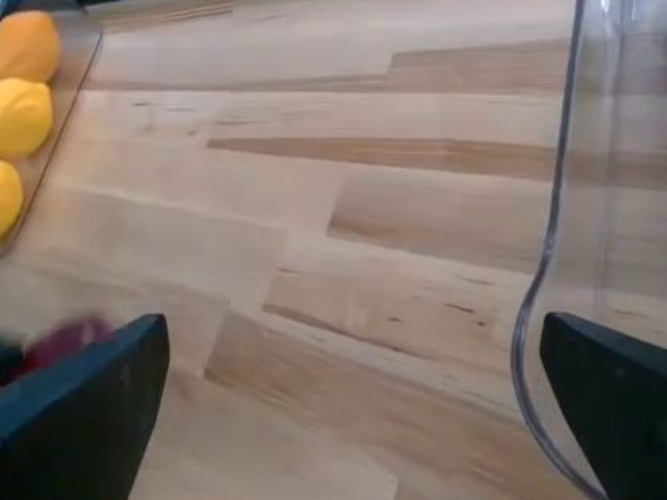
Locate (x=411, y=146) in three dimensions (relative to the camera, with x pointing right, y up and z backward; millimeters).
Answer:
(40, 54, -271)

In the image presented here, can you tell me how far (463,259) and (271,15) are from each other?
0.231m

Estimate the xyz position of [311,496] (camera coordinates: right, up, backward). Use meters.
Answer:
(-0.010, -0.109, -0.230)

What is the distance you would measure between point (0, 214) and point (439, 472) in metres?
0.368

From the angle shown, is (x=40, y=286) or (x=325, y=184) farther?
(x=40, y=286)

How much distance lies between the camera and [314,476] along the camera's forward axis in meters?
0.232

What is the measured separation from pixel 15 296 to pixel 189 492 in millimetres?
222

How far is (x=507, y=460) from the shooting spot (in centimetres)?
20.2

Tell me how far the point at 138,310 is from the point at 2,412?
265mm

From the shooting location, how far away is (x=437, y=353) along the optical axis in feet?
0.747

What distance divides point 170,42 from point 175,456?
1.005ft

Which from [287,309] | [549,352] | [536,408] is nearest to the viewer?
[549,352]

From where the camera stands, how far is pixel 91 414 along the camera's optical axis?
0.075 metres

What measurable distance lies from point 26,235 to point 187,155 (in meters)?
0.162

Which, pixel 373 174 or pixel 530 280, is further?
pixel 373 174

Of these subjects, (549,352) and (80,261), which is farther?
(80,261)

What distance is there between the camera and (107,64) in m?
0.433

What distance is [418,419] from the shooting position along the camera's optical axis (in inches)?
8.74

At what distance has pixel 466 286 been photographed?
23.3cm

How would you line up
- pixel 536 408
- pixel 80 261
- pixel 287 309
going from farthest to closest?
pixel 80 261 > pixel 287 309 > pixel 536 408

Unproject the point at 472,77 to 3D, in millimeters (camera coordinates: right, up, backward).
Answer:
(72, 89, -269)

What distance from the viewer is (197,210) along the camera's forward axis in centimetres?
32.4

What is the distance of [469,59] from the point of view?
274 mm
